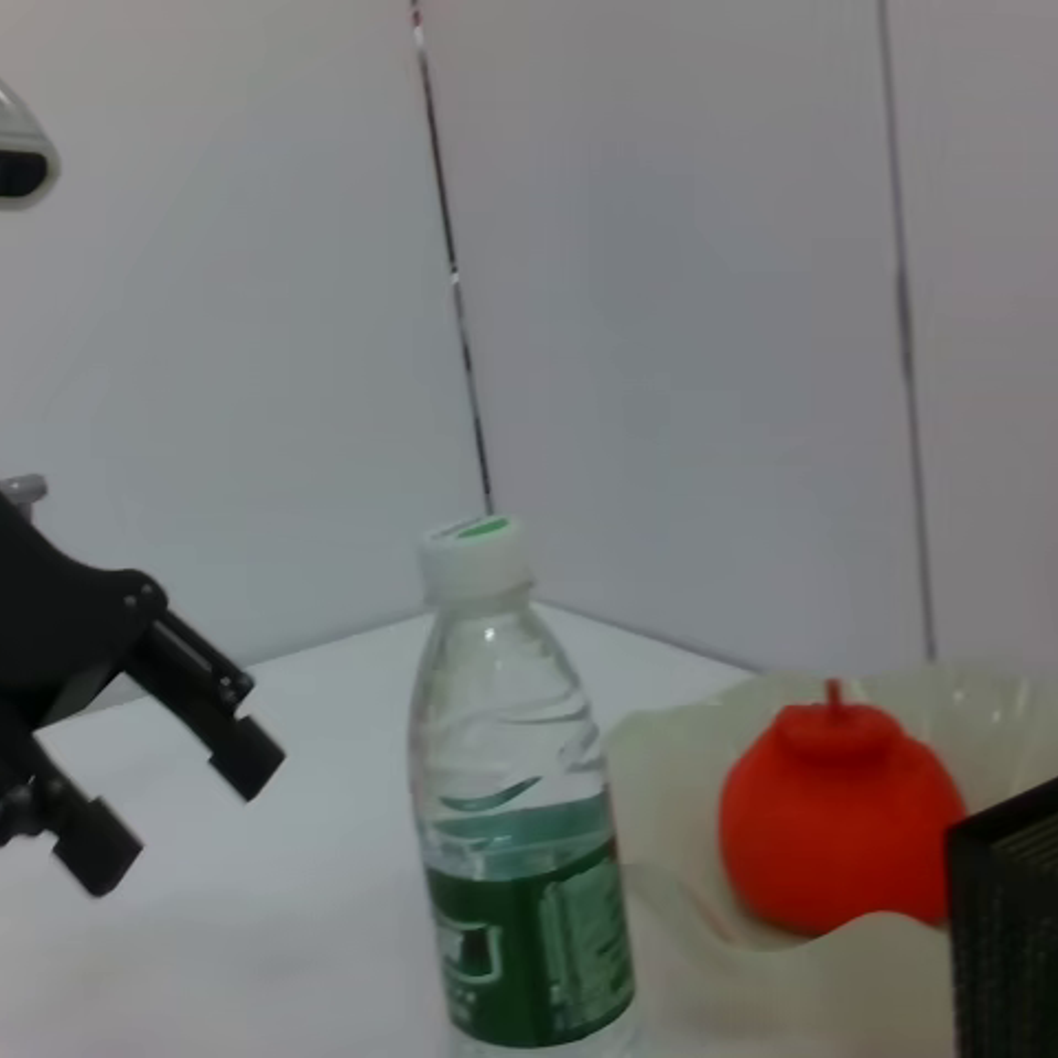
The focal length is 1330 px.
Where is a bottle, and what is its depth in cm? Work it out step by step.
Pixel: (512, 810)
Edge pixels: (416, 805), (604, 779)
Span in the image = sqrt((604 - 416)^2 + (805 - 779)^2) = 190 px
Actual span ≈ 5.5 cm
Depth = focal length * actual span / span in the image = 1330 * 5.5 / 190 = 38.5 cm
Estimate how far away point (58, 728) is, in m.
0.84
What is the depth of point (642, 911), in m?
0.43
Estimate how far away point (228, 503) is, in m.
0.90
